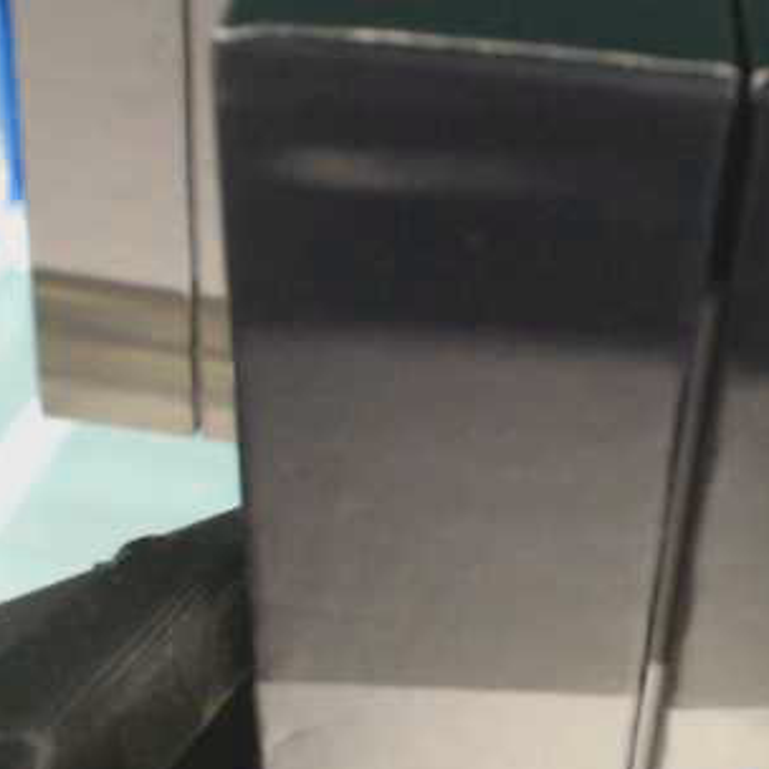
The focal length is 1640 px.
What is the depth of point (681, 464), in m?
0.11
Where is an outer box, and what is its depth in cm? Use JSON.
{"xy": [486, 676], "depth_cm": 12.3}
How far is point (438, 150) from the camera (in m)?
0.09
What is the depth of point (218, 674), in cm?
12.1
